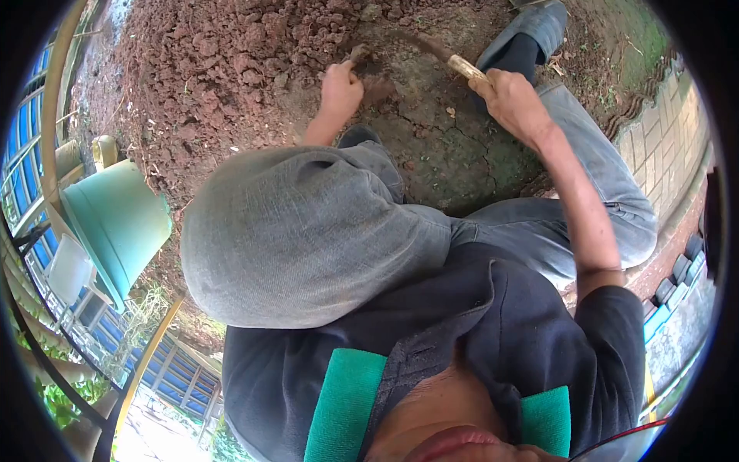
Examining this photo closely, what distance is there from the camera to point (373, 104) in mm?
417

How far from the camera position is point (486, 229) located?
342mm

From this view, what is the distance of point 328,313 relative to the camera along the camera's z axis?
0.521 feet

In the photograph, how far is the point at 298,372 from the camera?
149 millimetres

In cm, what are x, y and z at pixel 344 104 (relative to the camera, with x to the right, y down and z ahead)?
(-3.7, -19.5, 32.8)

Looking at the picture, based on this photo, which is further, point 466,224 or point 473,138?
point 473,138

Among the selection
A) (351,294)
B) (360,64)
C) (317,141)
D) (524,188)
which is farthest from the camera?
(524,188)

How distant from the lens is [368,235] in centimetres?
14.7

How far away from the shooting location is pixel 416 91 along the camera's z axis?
383mm

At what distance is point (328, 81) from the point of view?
1.067ft

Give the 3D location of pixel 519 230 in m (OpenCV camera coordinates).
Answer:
(0.240, 0.001, 0.325)

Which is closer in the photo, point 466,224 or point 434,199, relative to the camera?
point 466,224

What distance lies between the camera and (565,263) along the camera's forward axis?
0.287 metres

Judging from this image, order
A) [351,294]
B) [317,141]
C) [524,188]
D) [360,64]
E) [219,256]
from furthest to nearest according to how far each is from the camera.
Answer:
[524,188] → [360,64] → [317,141] → [351,294] → [219,256]

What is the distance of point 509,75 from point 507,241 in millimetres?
236

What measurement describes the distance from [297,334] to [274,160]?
0.142 meters

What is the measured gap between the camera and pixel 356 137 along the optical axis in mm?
417

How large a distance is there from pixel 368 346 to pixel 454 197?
0.429 meters

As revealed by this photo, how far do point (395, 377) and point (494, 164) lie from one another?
469 mm

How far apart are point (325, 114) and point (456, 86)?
251mm

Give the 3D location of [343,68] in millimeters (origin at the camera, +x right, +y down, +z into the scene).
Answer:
(-40, -266, 320)

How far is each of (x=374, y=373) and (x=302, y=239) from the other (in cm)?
9.3
